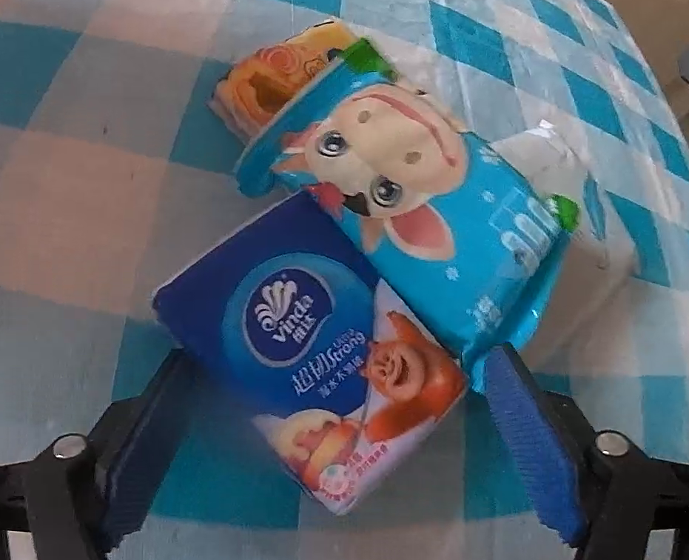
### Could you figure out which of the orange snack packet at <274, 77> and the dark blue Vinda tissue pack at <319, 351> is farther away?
Looks like the orange snack packet.

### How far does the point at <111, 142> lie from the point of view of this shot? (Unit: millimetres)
It's 136 mm away.

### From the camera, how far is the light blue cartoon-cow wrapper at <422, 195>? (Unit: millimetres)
Looks like 121 mm.

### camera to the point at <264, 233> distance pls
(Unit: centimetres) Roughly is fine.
The point at <264, 233> sits about 11 cm away.

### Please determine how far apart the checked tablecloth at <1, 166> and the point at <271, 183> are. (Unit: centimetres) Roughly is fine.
Roughly 10 cm in a straight line.

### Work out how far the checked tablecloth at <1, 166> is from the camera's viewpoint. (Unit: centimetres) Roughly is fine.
Close to 12 cm.

